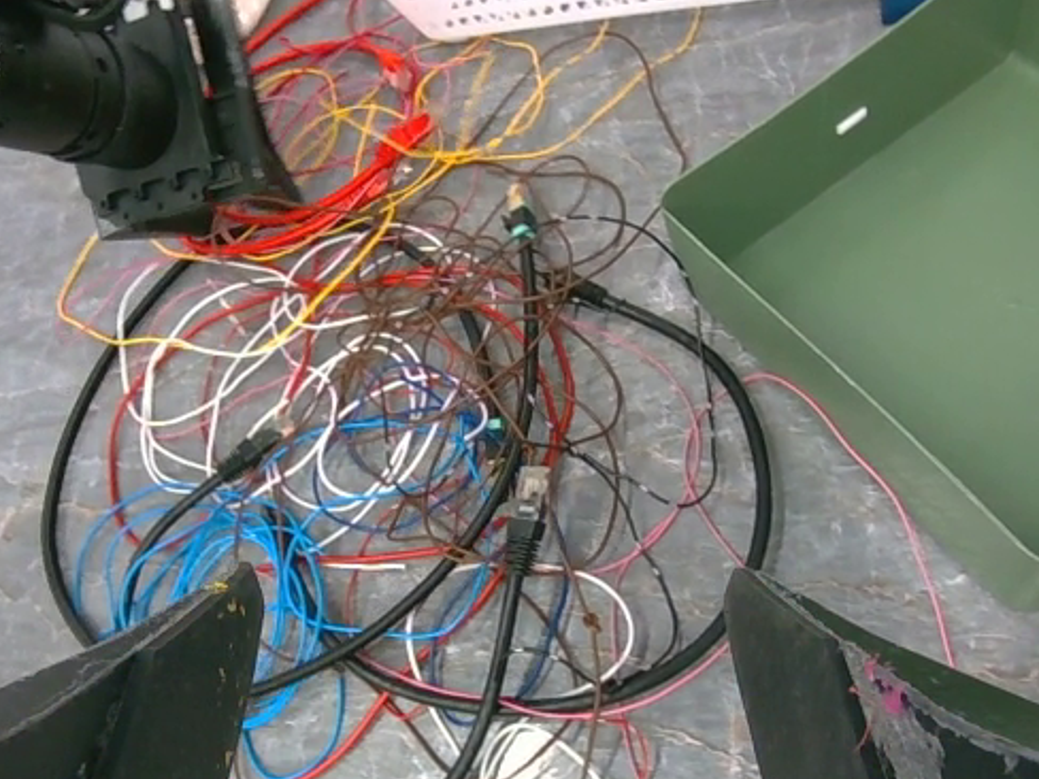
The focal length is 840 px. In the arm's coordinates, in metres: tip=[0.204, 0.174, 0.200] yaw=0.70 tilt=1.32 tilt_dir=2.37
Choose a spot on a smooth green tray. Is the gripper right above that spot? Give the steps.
Smooth green tray: pixel (959, 267)
Spot straight below the gripper: (670, 733)
Offset right in the picture: about 0.135 m
Offset up in the picture: about 0.178 m
Picture right, in the arm's axes = (cos(yaw), sin(yaw)) = (cos(0.70), sin(0.70)) = (0.765, 0.644)
Picture up, in the arm's axes = (-sin(yaw), cos(yaw)) = (-0.644, 0.765)
Move = offset right * picture right + offset up * picture up = 0.135 * (0.765, 0.644) + 0.178 * (-0.644, 0.765) = (-0.011, 0.223) m
Goal = tip + move = (0.204, 0.174) + (-0.011, 0.223) = (0.193, 0.397) m
Distance to move = sqrt((-0.011)^2 + 0.223^2) = 0.223 m
Lined up (within 0.02 m)? 0.223 >= 0.02, so no
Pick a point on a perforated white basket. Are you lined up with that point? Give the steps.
Perforated white basket: pixel (452, 1)
Spot straight below the gripper: (670, 733)
Offset right in the picture: about -0.078 m
Offset up in the picture: about 0.393 m
Picture right, in the arm's axes = (cos(yaw), sin(yaw)) = (cos(0.70), sin(0.70)) = (0.765, 0.644)
Picture up, in the arm's axes = (-sin(yaw), cos(yaw)) = (-0.644, 0.765)
Move = offset right * picture right + offset up * picture up = -0.078 * (0.765, 0.644) + 0.393 * (-0.644, 0.765) = (-0.313, 0.250) m
Goal = tip + move = (0.204, 0.174) + (-0.313, 0.250) = (-0.109, 0.424) m
Distance to move = sqrt((-0.313)^2 + 0.250^2) = 0.401 m
Lined up (within 0.02 m)? 0.401 >= 0.02, so no
